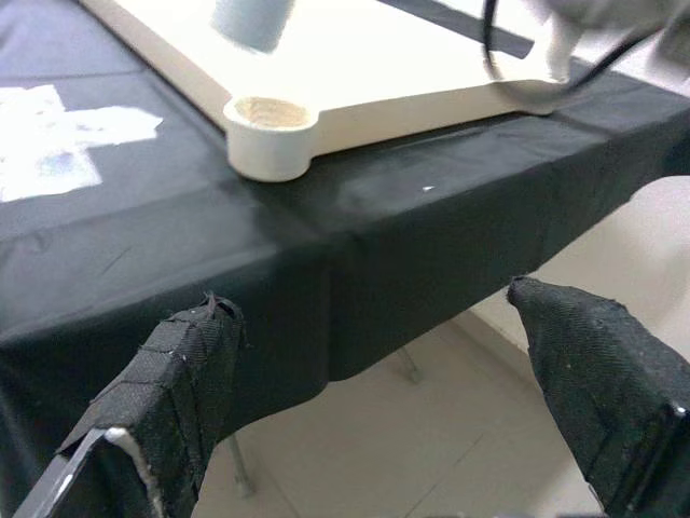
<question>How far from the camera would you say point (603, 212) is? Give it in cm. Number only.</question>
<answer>50.1</answer>
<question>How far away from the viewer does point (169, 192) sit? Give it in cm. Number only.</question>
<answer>25.5</answer>
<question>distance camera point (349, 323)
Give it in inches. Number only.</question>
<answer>11.4</answer>
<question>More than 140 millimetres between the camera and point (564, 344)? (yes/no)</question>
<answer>No.</answer>
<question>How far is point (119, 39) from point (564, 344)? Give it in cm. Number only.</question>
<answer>47.7</answer>
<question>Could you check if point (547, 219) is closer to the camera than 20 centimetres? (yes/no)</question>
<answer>No.</answer>
